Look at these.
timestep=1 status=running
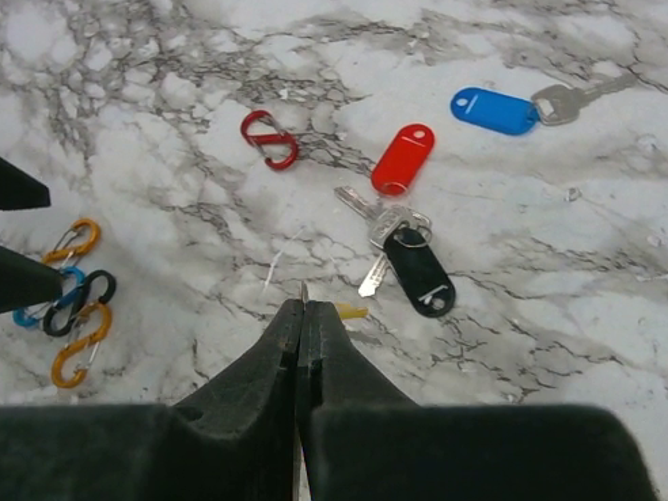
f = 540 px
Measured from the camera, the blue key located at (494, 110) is 29.0 cm away.
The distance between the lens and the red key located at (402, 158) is 29.3 cm.
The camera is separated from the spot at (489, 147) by 28.6 cm.
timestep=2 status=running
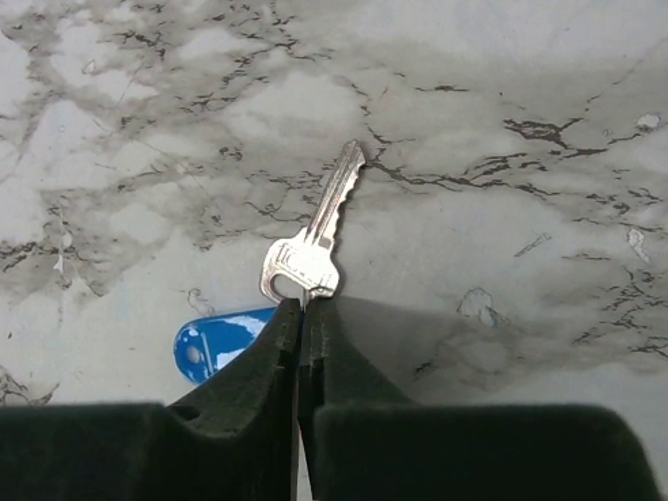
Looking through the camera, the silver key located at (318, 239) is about 15.5 cm away.
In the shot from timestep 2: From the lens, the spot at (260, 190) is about 16.2 cm away.
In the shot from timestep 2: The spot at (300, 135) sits 15.8 cm from the camera.
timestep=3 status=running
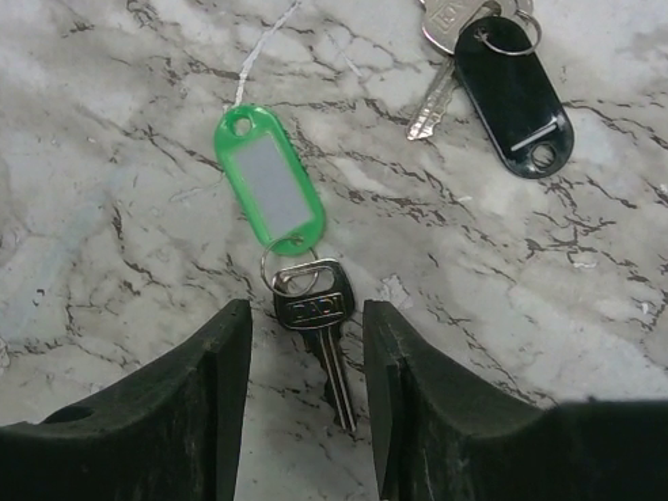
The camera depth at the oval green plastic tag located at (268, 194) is 16.3 cm.
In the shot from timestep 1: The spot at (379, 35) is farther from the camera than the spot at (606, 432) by 30.6 cm.
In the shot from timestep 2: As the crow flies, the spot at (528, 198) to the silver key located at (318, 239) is 5.8 cm.
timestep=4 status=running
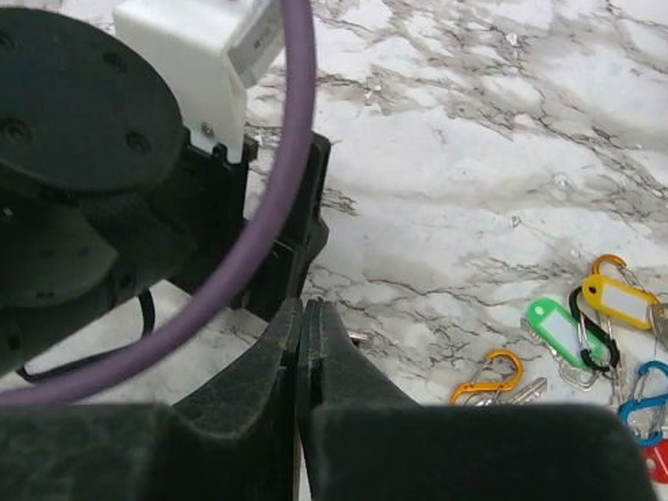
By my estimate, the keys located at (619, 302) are 31.0 cm from the camera.
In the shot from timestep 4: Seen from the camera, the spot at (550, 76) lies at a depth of 38.5 cm.
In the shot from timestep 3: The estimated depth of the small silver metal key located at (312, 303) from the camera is 16.1 cm.
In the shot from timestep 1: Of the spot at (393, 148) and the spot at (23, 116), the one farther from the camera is the spot at (23, 116).
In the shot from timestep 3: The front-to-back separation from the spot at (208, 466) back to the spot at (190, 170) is 7.4 cm.
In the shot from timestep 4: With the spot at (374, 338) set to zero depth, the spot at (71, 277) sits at -17.6 cm.
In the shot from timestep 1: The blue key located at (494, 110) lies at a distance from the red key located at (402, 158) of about 5.6 cm.
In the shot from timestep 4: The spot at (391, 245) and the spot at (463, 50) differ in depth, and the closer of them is the spot at (391, 245).
